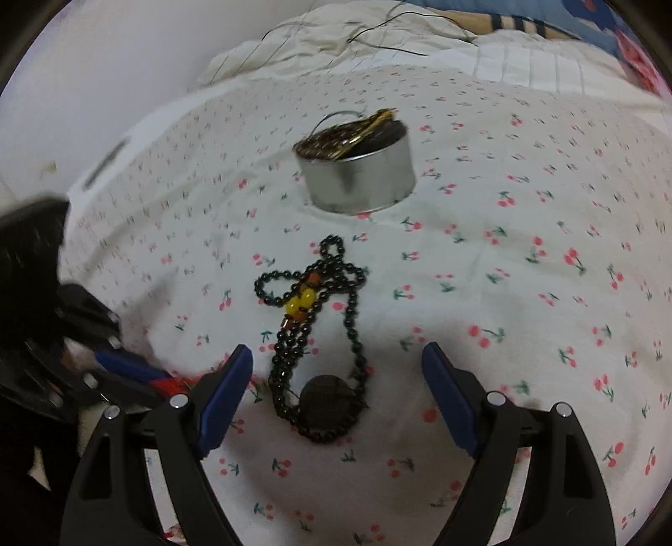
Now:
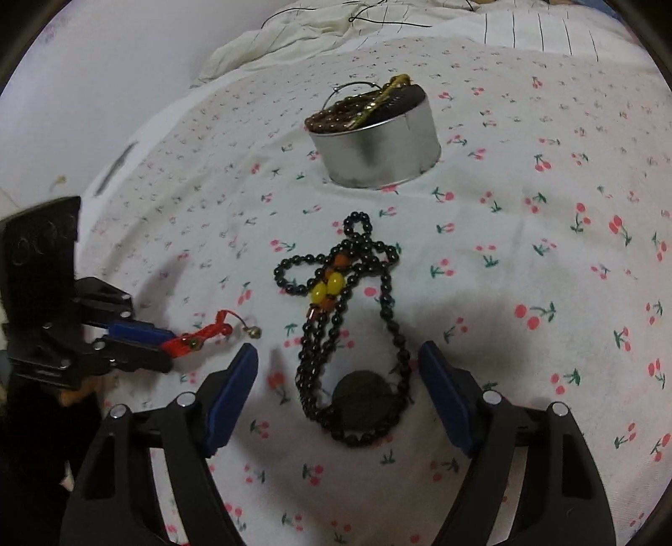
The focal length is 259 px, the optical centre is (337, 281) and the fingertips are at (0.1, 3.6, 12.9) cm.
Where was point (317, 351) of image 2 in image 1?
[288, 356]
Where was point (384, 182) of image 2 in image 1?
[360, 209]
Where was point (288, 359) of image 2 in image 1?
[263, 363]
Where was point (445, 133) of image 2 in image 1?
[421, 165]
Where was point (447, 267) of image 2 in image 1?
[409, 291]
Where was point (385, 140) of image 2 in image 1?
[364, 172]
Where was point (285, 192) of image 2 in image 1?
[269, 210]
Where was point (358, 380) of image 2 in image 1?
[323, 383]
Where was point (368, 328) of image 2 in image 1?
[332, 337]
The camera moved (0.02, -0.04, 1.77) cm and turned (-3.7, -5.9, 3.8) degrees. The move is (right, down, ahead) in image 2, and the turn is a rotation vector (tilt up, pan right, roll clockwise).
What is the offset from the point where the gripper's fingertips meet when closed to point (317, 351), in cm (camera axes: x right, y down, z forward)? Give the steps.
Same point in image 1: (288, 356)
Lens distortion: too large to triangulate
Depth by eye ≈ 13.0 cm
Right of the camera = (x - centre x) * depth / focal length = (317 - 337) * 13.0 / 259 = -1.0 cm
Down from the camera = (y - centre y) * depth / focal length = (351 - 281) * 13.0 / 259 = 3.5 cm
Offset = (right, down, depth) - fingertips = (-1.0, 3.5, 13.0) - (0.1, 3.6, 12.9) = (-1.1, -0.1, 0.1) cm
Between the fingers? yes
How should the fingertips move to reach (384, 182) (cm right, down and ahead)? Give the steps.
Same point in image 1: (360, 209)
Lens distortion: small
With the camera's turn undone = (360, 209) rotated by (3.7, 5.9, -3.8) degrees = (382, 187)
Parallax in y = 187 - 182 = 5 px, too small to triangulate
Depth by eye ≈ 17.1 cm
Right of the camera ≈ 3.3 cm
Down from the camera ≈ -7.0 cm
Offset = (right, down, depth) - fingertips = (3.3, -7.0, 17.1) - (0.1, 3.6, 12.9) = (3.2, -10.6, 4.2) cm
Between the fingers? no
